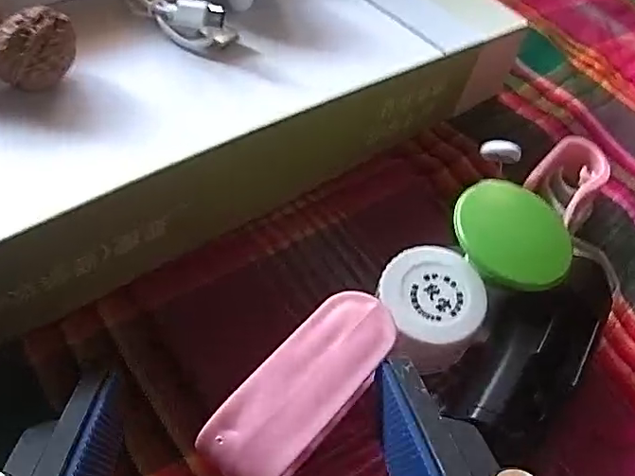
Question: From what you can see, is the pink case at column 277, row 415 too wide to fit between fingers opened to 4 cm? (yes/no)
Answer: No

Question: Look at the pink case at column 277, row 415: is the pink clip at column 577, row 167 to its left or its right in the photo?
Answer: Right

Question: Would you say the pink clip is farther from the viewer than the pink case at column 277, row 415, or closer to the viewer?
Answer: Farther

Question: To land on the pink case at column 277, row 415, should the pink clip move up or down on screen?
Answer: Down

